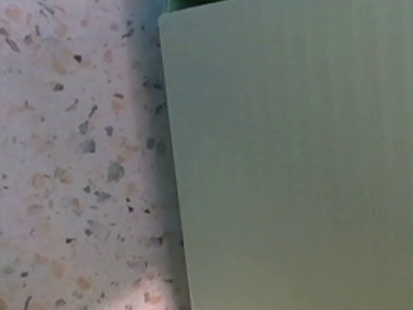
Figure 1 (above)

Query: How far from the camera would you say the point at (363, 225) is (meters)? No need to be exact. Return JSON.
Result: {"result_m": 0.09}
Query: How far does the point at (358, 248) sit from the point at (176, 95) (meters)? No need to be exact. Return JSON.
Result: {"result_m": 0.04}
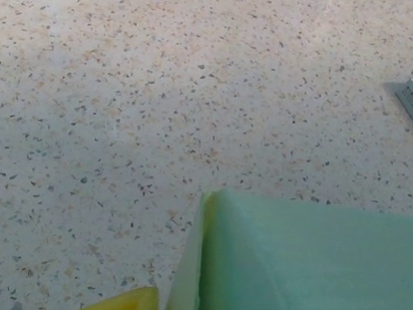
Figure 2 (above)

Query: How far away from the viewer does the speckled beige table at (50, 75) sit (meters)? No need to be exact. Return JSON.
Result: {"result_m": 0.21}
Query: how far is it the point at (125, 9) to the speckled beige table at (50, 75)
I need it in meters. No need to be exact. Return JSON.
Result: {"result_m": 0.08}
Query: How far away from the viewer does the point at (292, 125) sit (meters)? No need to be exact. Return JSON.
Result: {"result_m": 0.24}
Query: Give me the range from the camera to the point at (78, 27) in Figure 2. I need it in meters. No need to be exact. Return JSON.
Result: {"result_m": 0.24}
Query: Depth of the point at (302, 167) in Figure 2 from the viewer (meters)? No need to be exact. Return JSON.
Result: {"result_m": 0.23}
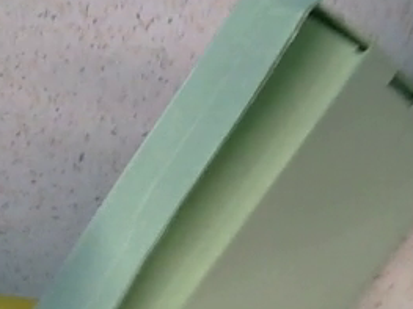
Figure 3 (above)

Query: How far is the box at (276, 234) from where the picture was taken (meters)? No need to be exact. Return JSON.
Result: {"result_m": 0.16}
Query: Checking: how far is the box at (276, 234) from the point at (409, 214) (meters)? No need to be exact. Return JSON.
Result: {"result_m": 0.08}
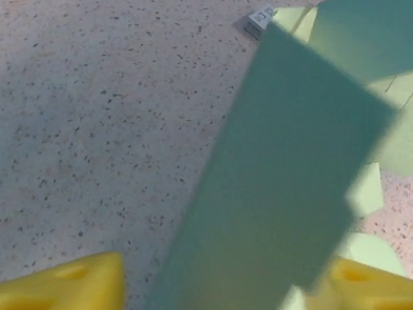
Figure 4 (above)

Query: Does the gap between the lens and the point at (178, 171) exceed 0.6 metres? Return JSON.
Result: {"result": false}
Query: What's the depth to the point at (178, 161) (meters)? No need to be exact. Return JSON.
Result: {"result_m": 0.30}
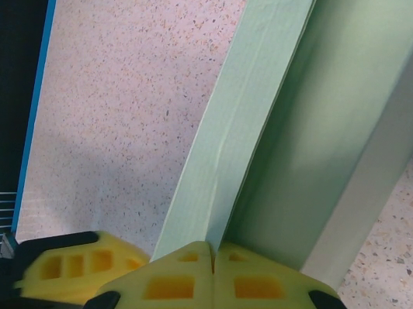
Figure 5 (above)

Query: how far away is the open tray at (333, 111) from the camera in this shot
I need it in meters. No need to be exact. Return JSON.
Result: {"result_m": 0.08}
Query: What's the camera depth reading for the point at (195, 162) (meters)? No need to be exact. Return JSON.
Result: {"result_m": 0.10}
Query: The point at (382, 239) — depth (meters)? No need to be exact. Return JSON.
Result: {"result_m": 0.16}
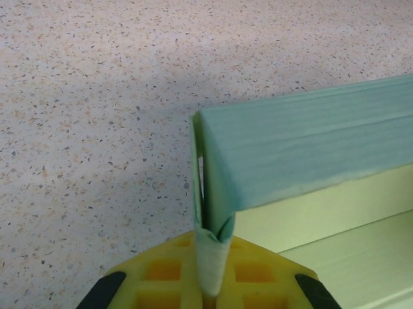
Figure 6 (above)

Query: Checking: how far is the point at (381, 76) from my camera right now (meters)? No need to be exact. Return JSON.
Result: {"result_m": 0.30}
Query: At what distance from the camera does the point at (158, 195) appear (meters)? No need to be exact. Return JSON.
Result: {"result_m": 0.19}
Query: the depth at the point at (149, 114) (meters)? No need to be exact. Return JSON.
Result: {"result_m": 0.22}
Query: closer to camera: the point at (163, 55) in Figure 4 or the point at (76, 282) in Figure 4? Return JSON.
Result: {"result": "point at (76, 282) in Figure 4"}
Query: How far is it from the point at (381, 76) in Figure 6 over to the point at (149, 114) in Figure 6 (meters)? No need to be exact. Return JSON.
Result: {"result_m": 0.28}
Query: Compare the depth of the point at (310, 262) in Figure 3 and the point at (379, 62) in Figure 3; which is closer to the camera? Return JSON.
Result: {"result": "point at (379, 62) in Figure 3"}
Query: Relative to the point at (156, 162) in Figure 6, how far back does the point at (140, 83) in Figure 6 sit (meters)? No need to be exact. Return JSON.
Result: {"result_m": 0.04}
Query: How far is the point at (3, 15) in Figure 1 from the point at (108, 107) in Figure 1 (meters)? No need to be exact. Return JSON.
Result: {"result_m": 0.02}
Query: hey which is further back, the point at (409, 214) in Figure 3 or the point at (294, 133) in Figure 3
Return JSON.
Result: {"result": "point at (409, 214) in Figure 3"}
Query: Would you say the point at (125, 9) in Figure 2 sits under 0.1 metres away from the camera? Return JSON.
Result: {"result": false}
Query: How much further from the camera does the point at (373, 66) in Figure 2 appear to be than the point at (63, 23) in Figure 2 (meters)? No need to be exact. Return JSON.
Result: {"result_m": 0.07}
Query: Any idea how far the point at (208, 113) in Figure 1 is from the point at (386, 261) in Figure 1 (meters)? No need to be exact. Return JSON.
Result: {"result_m": 0.04}
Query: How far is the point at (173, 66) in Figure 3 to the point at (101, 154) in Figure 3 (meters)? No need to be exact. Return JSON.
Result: {"result_m": 0.06}
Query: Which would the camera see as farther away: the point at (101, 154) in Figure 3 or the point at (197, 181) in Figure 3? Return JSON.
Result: {"result": "point at (101, 154) in Figure 3"}
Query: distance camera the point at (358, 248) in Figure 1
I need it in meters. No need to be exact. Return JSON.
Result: {"result_m": 0.09}
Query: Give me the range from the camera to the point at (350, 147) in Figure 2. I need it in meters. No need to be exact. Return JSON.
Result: {"result_m": 0.25}
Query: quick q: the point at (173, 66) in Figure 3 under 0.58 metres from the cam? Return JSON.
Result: {"result": true}
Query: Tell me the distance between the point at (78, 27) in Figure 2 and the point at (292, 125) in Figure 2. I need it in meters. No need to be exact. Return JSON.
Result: {"result_m": 0.15}
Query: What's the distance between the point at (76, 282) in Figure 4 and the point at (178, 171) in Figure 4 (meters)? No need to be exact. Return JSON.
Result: {"result_m": 0.22}
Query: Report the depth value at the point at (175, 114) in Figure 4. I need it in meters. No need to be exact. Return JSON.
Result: {"result_m": 0.32}
